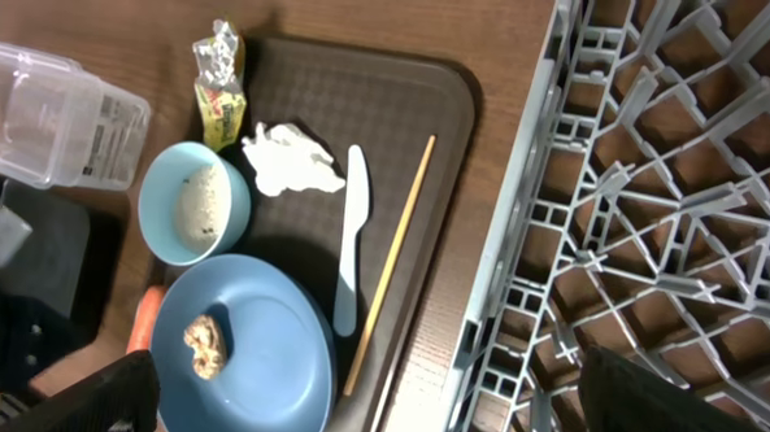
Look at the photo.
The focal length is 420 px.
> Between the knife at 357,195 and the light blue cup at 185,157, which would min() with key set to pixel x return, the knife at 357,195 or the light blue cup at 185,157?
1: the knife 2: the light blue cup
2
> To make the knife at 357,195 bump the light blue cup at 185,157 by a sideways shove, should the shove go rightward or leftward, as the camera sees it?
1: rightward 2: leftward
2
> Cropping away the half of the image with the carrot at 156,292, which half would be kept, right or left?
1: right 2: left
1
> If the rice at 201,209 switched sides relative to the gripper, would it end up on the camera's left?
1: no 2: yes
1
